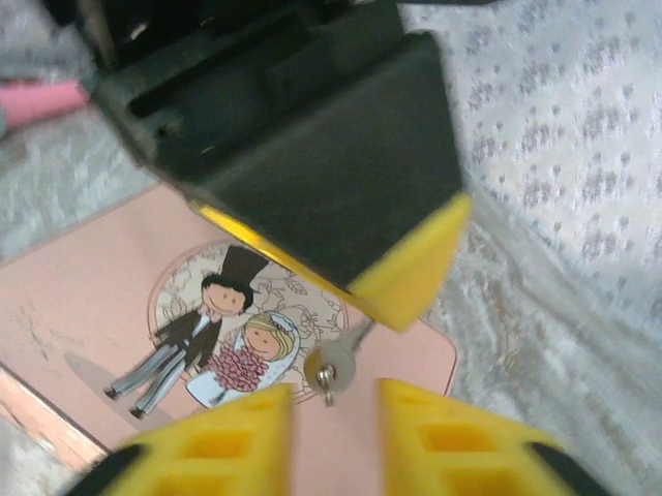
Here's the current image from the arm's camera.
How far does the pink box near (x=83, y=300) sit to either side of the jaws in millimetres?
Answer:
131 left
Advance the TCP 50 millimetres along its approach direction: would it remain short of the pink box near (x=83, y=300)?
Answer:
yes
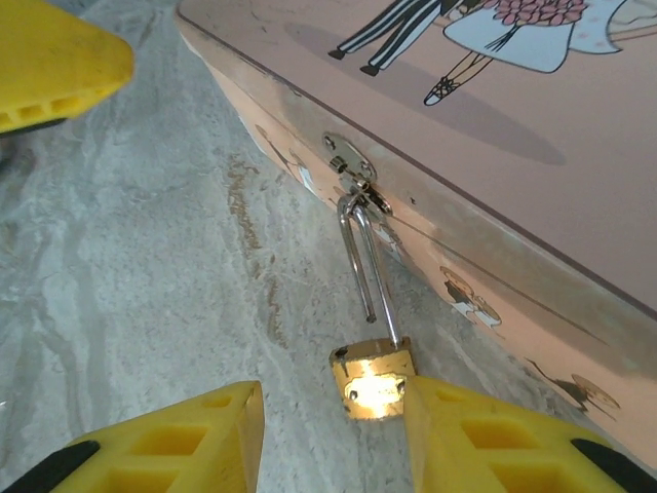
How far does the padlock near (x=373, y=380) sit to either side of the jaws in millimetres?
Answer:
14 right
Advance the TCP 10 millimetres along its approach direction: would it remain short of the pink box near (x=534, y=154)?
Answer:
yes
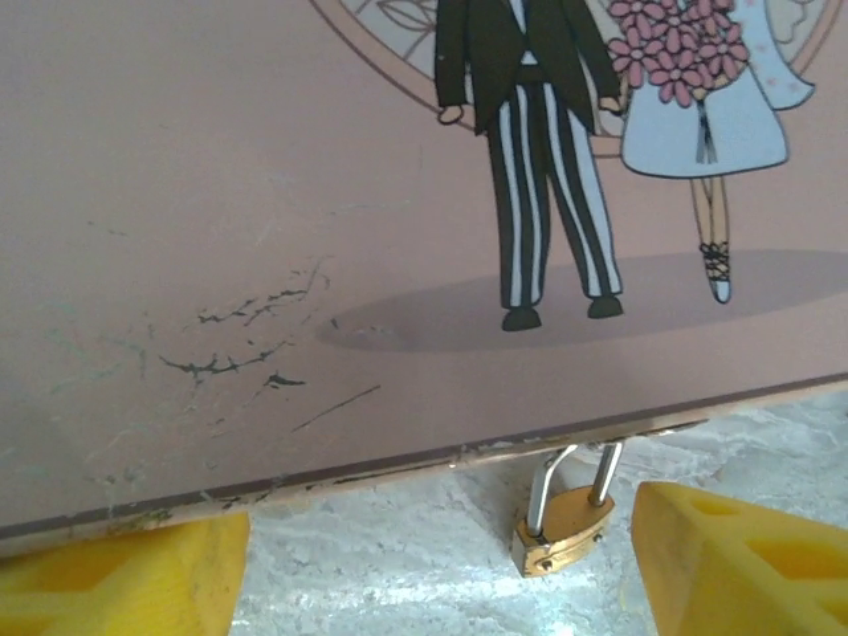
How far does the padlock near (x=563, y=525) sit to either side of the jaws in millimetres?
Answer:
39 right
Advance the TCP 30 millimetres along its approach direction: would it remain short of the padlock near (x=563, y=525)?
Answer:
yes
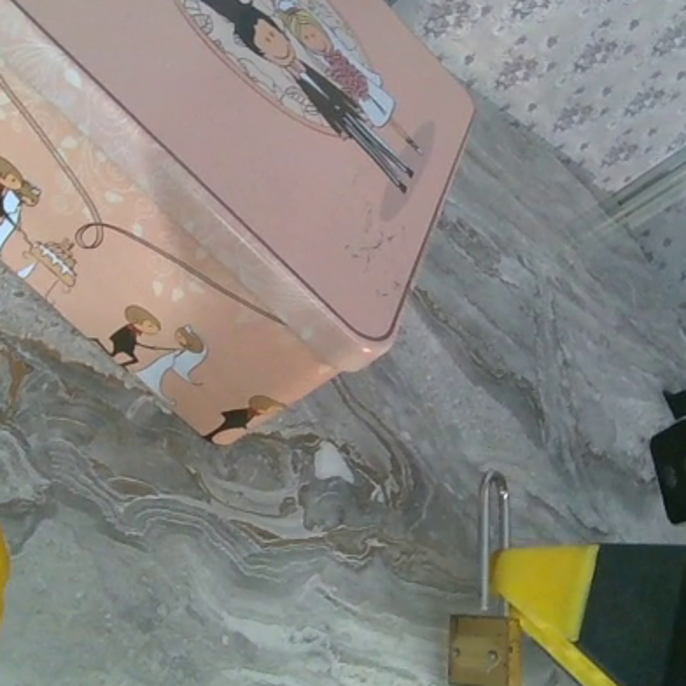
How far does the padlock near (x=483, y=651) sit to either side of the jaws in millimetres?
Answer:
55 right
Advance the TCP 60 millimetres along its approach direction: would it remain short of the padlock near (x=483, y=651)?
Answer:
yes
